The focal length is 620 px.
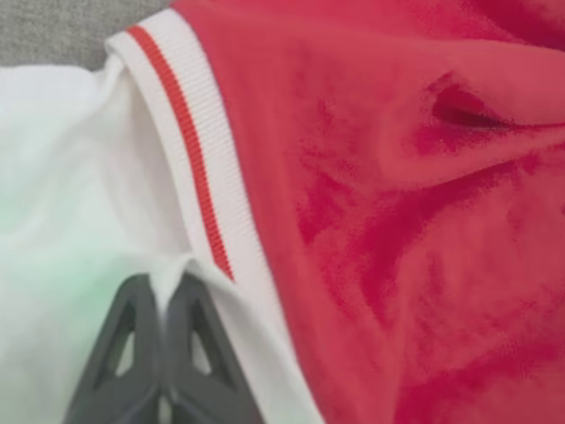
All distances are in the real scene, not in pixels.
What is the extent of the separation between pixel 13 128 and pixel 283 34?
2.56 inches

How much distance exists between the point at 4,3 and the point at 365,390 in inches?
4.62

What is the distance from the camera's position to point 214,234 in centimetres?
12.6

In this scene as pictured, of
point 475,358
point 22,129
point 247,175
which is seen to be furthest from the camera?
point 475,358

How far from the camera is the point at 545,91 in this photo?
0.635ft

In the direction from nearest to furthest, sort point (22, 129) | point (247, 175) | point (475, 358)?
point (22, 129) < point (247, 175) < point (475, 358)

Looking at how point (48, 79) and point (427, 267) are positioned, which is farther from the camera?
point (427, 267)

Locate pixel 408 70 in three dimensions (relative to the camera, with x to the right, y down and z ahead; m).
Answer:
(0.030, -0.034, 0.158)

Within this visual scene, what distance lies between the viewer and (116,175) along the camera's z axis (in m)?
0.122

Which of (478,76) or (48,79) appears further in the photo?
(478,76)

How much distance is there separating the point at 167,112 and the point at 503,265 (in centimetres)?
10.0

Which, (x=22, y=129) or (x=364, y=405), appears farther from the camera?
(x=364, y=405)

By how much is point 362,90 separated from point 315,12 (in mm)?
36

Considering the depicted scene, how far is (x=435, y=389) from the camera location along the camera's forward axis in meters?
0.152

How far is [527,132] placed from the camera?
0.192 metres

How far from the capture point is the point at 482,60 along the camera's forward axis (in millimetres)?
176

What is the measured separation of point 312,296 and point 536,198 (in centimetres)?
8.6

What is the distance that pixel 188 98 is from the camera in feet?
0.430

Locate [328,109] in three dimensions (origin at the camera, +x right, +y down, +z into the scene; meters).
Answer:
(0.010, -0.024, 0.148)

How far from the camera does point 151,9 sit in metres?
0.155

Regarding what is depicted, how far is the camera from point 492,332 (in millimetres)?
166

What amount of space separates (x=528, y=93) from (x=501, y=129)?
13mm

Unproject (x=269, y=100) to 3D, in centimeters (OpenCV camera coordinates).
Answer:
(-0.3, -2.5, 14.2)
